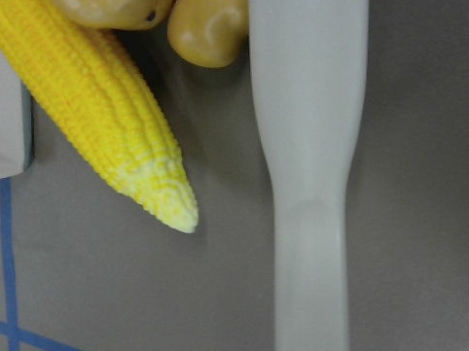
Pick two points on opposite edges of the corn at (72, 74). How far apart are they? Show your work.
Physical size ≈ 4.7 cm
Edges: (38, 102), (115, 39)
Size in pixels = √((115 - 38)² + (102 - 39)²) = 99 px
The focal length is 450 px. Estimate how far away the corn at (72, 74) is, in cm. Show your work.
Depth = focal length · physical size / size in pixels = 450 · 4.7 / 99 = 21.4 cm
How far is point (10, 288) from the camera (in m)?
0.301
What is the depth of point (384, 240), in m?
0.209
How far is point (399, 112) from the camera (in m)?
0.197
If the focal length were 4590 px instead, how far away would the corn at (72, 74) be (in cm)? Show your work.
Depth = focal length · physical size / size in pixels = 4590 · 4.7 / 99 = 217.9 cm
